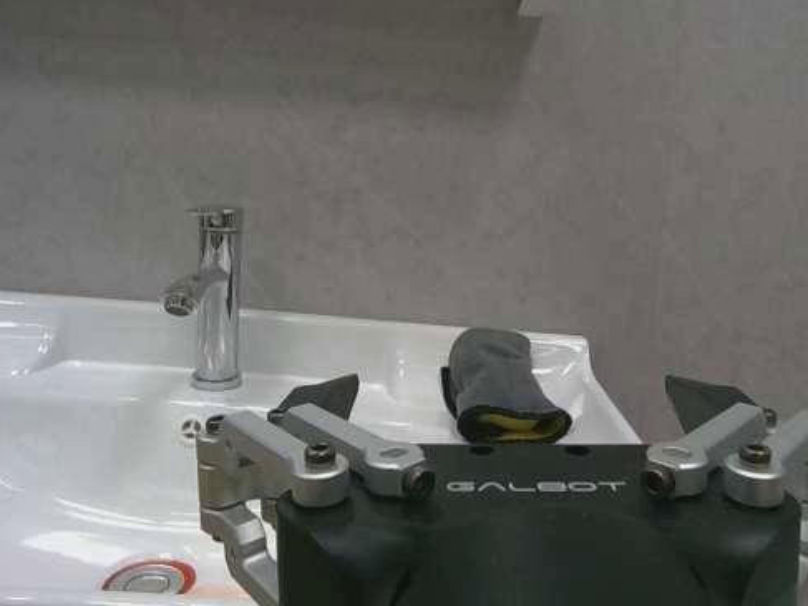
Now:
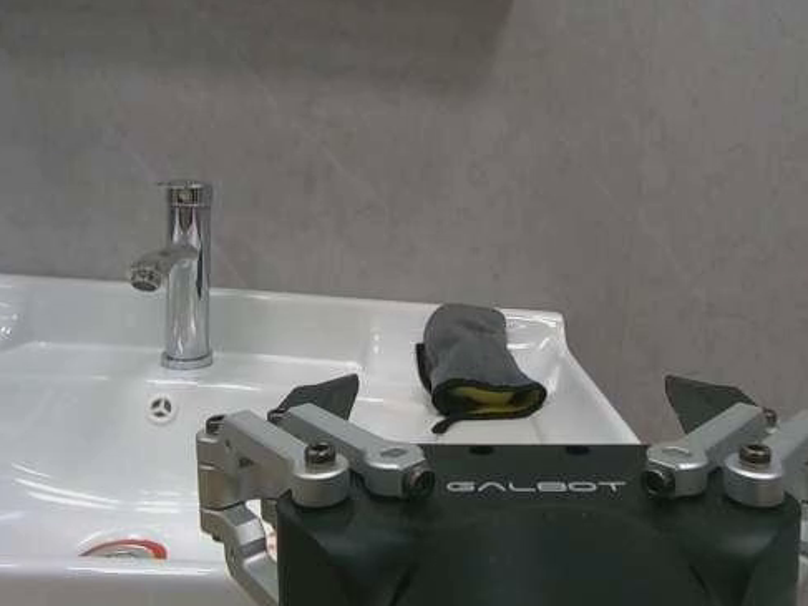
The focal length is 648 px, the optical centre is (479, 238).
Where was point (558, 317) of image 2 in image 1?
[583, 342]
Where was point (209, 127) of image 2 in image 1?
[240, 151]
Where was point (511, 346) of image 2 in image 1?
[536, 371]
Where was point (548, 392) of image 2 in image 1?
[573, 419]
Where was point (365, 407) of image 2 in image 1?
[391, 429]
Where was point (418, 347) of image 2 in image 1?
[444, 371]
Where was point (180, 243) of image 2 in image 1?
[211, 267]
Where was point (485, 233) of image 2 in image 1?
[510, 257]
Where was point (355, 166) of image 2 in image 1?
[382, 190]
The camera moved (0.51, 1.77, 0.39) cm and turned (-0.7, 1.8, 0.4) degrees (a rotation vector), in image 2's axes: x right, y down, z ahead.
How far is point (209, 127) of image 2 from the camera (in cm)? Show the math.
In image 1: (240, 151)
Lens distortion: small
Without the rotation = (240, 151) rotated by (0.7, -1.8, -0.4) degrees = (216, 144)
Disparity in y = 144 - 127 = 17 px
Pixels from centre = 144 - 238 = -94 px
Depth = (focal length × move down - pixels from centre × move ahead) / disparity = (648 × 1.77 - (-94) × 0.39) / 17 = (1146.96 - (-36.66)) / 17 = 1183.62 / 17 = 69.6 cm
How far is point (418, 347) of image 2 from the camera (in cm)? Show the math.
In image 1: (444, 371)
Lens distortion: small
Without the rotation = (444, 371) rotated by (0.7, -1.8, -0.4) degrees = (425, 363)
Disparity in y = 363 - 347 = 16 px
Pixels from centre = 363 - 238 = 125 px
Depth = (focal length × move down - pixels from centre × move ahead) / disparity = (648 × 1.77 - 125 × 0.39) / 16 = (1146.96 - 48.75) / 16 = 1098.21 / 16 = 68.6 cm
